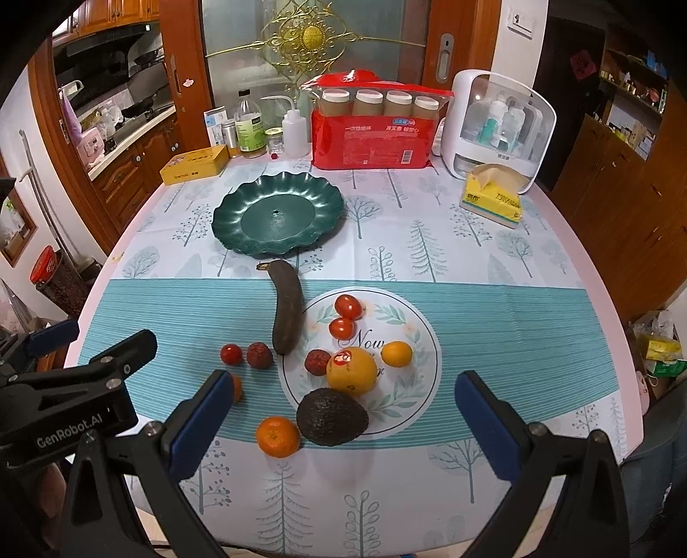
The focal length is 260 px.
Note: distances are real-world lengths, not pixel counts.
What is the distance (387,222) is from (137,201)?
5.112ft

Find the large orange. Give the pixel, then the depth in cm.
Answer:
[351,371], 25.4 cm

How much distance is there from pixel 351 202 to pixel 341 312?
26.0cm

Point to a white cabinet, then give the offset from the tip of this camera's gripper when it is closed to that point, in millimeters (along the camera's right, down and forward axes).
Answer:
[500, 129], offset (389, -450, 342)

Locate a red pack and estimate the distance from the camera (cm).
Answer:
(372, 129), 47.2 cm

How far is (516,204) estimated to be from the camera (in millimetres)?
439

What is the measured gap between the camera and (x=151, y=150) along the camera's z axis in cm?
117.3

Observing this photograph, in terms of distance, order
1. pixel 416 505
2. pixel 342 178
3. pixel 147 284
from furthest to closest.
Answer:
pixel 342 178
pixel 147 284
pixel 416 505

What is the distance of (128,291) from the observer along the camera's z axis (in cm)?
36.0

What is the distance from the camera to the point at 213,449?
0.784ft

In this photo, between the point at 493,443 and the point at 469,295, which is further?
the point at 469,295

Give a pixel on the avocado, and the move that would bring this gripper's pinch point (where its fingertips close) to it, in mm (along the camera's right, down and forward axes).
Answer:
[332, 416], offset (-13, 76, 96)

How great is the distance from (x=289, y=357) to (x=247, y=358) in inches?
2.05

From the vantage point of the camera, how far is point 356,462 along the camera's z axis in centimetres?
24.2

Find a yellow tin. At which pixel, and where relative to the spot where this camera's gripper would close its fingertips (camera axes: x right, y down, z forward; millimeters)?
(194, 165), offset (-384, -370, 403)

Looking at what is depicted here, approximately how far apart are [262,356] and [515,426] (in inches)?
10.60

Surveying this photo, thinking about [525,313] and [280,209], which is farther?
[280,209]

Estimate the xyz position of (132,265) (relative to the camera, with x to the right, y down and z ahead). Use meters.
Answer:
(-0.424, -0.060, 0.395)

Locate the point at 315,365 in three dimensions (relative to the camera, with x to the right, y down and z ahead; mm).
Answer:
(-32, 78, 283)

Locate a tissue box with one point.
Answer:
(492,200)

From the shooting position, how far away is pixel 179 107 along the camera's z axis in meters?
0.53

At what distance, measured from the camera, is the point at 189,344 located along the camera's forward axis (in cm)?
31.3

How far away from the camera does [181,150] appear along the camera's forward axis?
4.898 feet
